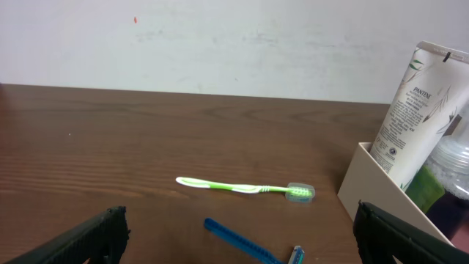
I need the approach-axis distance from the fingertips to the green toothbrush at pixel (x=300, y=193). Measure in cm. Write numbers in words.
eighteen centimetres

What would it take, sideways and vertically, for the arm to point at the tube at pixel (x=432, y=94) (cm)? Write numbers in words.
eighteen centimetres to the right and one centimetre up

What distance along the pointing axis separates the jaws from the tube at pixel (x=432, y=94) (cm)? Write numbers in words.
fourteen centimetres

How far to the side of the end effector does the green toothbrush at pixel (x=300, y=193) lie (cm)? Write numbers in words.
nine centimetres to the right

